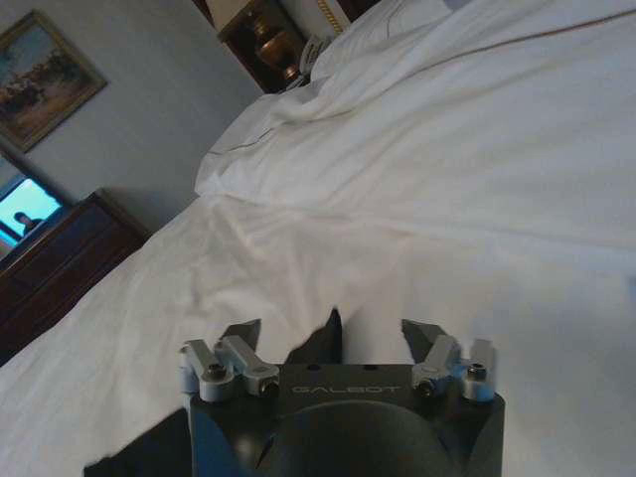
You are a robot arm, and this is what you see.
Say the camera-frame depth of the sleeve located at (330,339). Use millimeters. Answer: 332 millimeters.
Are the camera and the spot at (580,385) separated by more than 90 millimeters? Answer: Yep.
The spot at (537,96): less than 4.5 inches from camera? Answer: Nope.
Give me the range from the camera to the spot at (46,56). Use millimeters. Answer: 2732 millimeters.
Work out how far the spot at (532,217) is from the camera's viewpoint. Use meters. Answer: 0.248 meters.
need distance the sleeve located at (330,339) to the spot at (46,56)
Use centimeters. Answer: 336.9 centimeters.
